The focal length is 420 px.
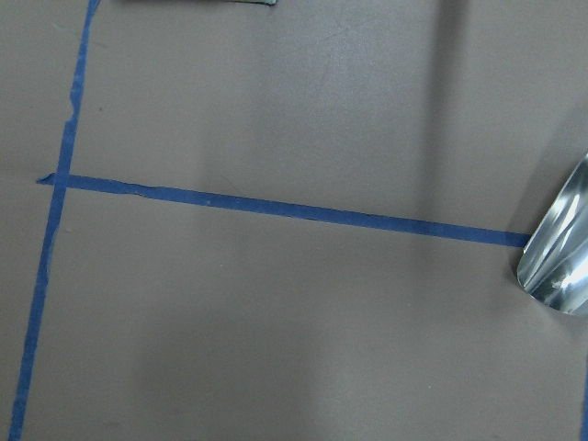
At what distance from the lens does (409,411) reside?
0.986 ft

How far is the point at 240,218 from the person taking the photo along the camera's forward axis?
1.031ft

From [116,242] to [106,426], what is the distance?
0.134 meters

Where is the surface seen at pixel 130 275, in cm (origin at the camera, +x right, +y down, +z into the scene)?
(-12.2, 4.1, 31.4)

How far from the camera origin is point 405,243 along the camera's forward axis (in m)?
0.309

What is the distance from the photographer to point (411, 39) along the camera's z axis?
0.320m

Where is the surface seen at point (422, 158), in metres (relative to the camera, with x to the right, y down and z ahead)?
(0.093, -0.045, 0.313)

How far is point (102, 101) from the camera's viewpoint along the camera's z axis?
0.324m

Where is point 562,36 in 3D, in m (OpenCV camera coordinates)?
(0.200, -0.137, 0.315)

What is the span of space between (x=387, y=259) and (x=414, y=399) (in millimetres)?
100

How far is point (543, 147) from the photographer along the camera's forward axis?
310mm

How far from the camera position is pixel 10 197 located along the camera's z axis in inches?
12.65

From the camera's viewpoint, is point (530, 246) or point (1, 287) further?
point (1, 287)

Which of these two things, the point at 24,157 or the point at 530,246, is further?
the point at 24,157

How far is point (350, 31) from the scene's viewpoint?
32.2 cm

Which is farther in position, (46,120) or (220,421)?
(46,120)

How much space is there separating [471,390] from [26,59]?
0.415 m

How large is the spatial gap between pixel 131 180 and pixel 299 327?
0.166 metres

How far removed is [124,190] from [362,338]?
0.679 feet

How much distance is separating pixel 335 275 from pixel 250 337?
0.077 meters

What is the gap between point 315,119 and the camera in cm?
31.8
